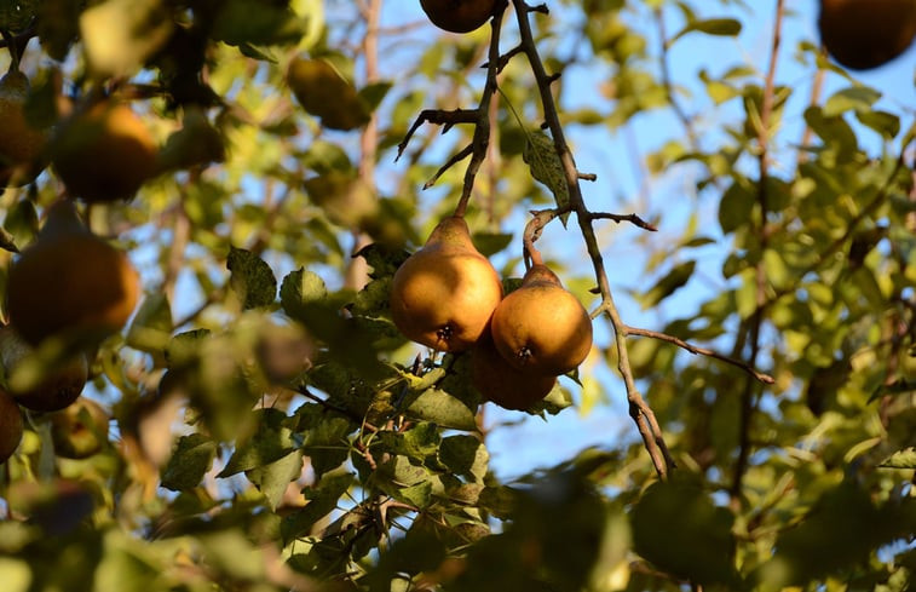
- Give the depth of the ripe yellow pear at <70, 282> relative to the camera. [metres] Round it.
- About 0.74 metres from the camera.
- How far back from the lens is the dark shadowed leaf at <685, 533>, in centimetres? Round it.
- I'd estimate 66 centimetres.
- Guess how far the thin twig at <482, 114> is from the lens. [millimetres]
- It's roughly 1044 millimetres from the lens.
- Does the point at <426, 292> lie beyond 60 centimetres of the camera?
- yes
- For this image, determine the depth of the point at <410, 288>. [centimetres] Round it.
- Somewhere near 99 centimetres.
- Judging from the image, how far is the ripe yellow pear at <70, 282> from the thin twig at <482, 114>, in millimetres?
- About 376 millimetres apart.
